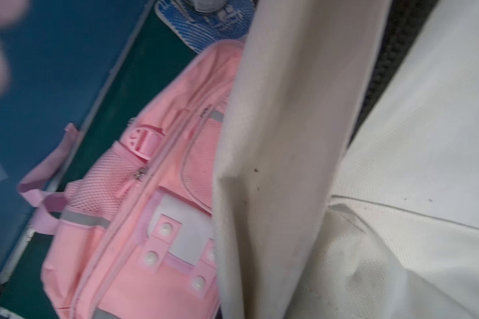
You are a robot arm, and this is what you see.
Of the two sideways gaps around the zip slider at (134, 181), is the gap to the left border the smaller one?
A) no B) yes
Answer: B
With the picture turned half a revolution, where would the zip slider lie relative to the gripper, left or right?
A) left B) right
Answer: B
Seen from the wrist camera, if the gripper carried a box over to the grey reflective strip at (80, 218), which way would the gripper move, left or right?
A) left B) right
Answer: A
